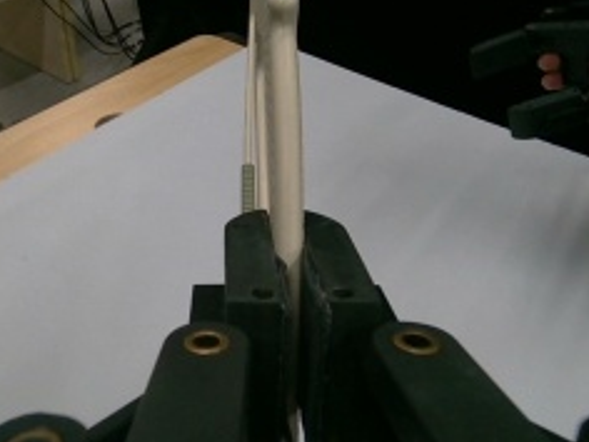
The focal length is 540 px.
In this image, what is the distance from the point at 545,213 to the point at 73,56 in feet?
5.212

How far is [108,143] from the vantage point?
51.3 cm

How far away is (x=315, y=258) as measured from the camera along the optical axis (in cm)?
9.0

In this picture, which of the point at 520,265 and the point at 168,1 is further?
the point at 168,1

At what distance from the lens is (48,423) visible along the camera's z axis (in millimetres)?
57

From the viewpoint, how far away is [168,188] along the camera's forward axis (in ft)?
1.564

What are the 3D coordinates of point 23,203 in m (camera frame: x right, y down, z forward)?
(-0.232, -0.015, 0.440)

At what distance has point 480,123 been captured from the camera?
61.0 centimetres

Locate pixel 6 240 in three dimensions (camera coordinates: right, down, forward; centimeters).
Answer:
(-23.0, 1.6, 40.6)

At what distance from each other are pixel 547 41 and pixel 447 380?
40.4 cm

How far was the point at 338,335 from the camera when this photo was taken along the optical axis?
0.260 ft

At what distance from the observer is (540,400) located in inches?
14.43

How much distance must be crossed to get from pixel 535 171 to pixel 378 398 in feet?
1.754

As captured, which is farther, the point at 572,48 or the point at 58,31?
the point at 58,31

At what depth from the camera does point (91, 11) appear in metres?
1.752

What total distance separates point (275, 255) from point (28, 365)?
308mm

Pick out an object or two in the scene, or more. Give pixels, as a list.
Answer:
- thin hanger bar (283, 123)

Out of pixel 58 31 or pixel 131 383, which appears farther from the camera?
pixel 58 31
